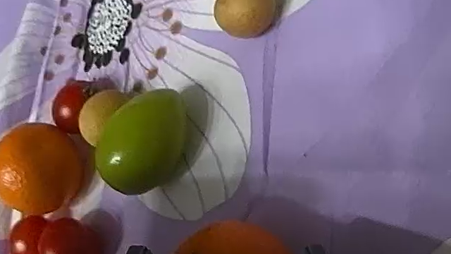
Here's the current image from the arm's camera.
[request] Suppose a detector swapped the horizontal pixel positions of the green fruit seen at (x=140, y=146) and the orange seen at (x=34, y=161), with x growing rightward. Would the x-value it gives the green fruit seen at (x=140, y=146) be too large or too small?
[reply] too small
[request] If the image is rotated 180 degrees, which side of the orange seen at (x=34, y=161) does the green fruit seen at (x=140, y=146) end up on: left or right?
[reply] left
